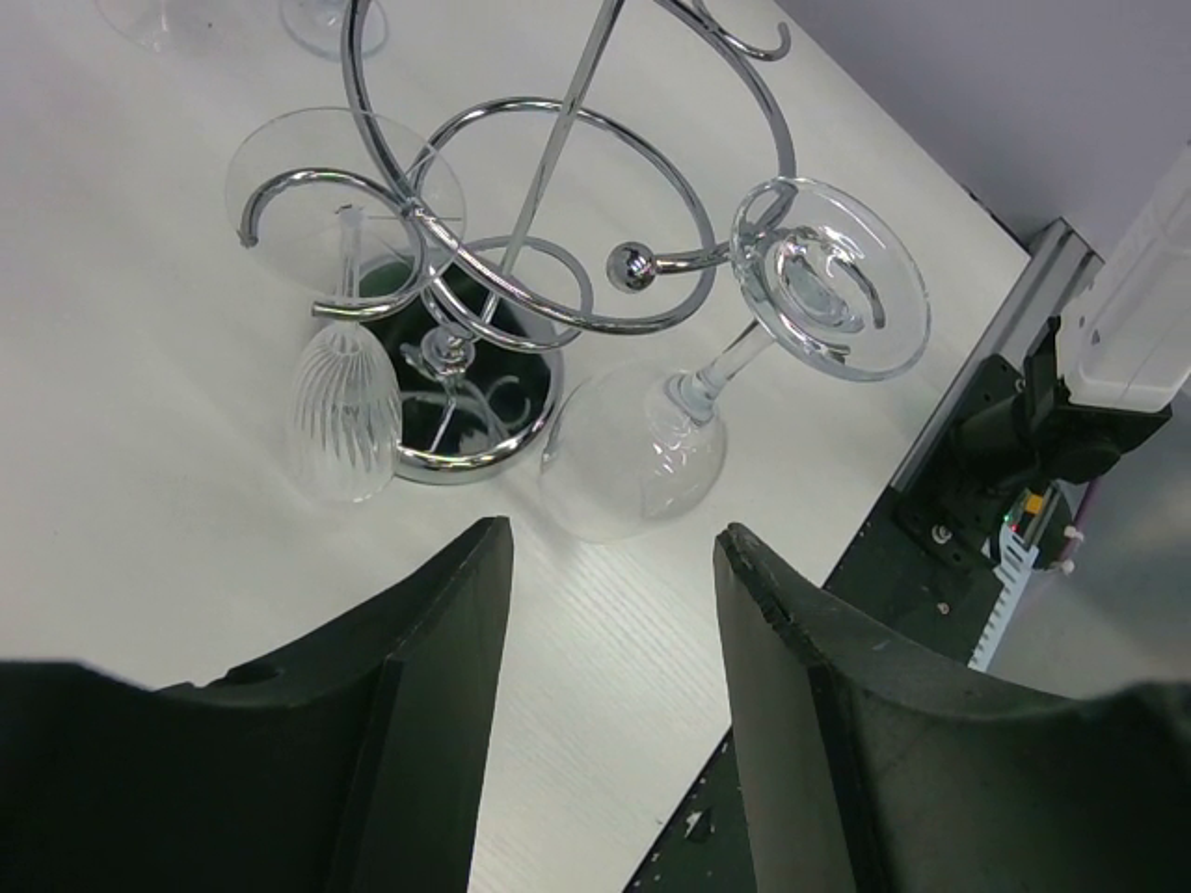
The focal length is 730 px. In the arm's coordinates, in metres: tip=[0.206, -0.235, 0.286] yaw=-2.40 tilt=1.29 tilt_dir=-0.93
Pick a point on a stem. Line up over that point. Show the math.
Stem: pixel (693, 389)
Where the gripper would land: (447, 670)
Error right in the picture ≈ 0.065 m
Error up in the picture ≈ 0.090 m
Picture right, in the arm's axes = (cos(yaw), sin(yaw)) = (cos(-2.40), sin(-2.40)) = (-0.737, -0.675)
Picture up, in the arm's axes = (-sin(yaw), cos(yaw)) = (0.675, -0.737)
Move = error right × picture right + error up × picture up = 0.065 × (-0.737, -0.675) + 0.090 × (0.675, -0.737) = (0.013, -0.110) m
New position = tip + move = (0.206, -0.235) + (0.013, -0.110) = (0.219, -0.345) m
Length of the move = √(0.013² + (-0.110)²) = 0.111 m
Already lined up (within 0.02 m)? 0.111 ≥ 0.02, so no
